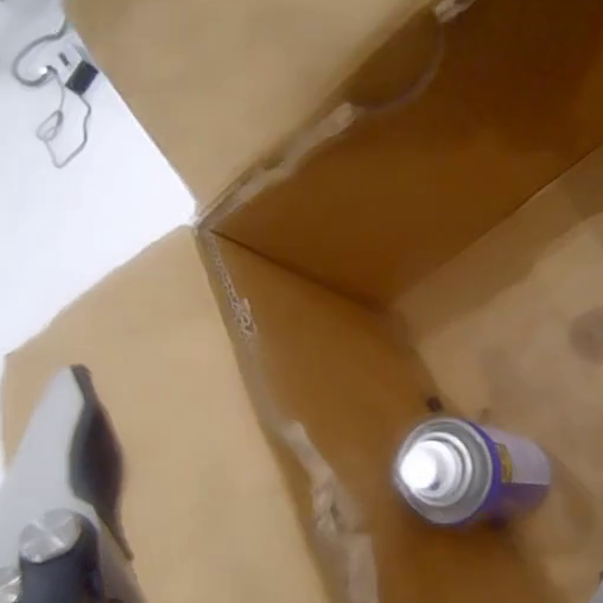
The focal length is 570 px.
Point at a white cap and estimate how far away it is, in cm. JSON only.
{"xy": [425, 468], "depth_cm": 22.5}
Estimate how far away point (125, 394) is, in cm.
24.3
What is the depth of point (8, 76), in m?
2.533
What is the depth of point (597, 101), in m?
0.296
